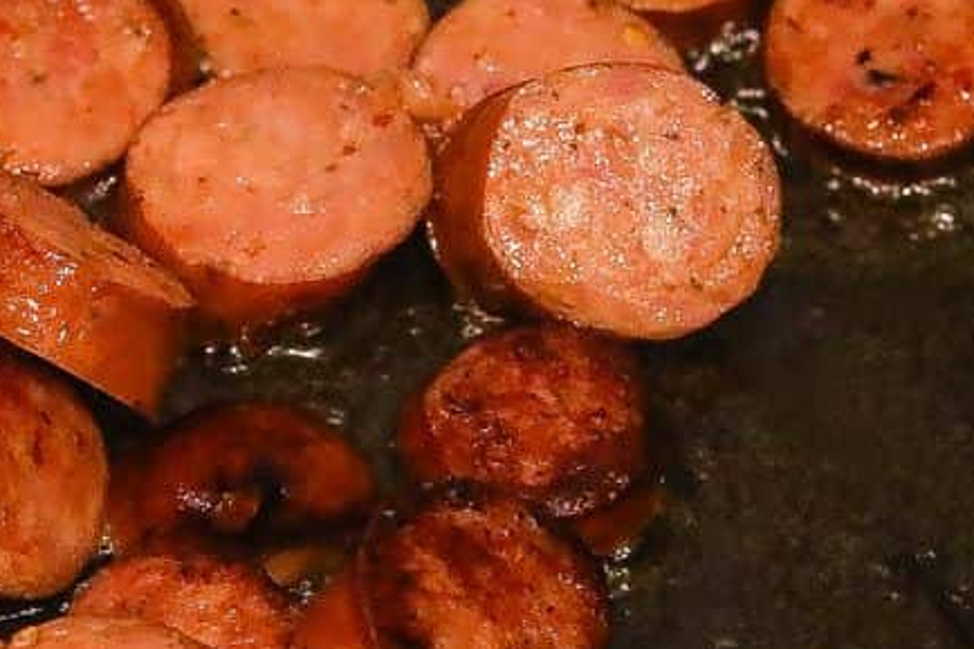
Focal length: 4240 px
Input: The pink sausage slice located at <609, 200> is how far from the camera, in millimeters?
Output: roughly 434 mm
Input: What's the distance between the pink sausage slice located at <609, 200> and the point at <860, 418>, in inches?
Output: roughly 1.4 in
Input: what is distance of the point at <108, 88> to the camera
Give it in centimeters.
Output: roughly 44.6 cm
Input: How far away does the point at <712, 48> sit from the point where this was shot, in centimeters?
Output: roughly 46.6 cm
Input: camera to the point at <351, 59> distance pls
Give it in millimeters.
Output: roughly 457 mm
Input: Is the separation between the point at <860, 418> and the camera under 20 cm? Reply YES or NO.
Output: NO
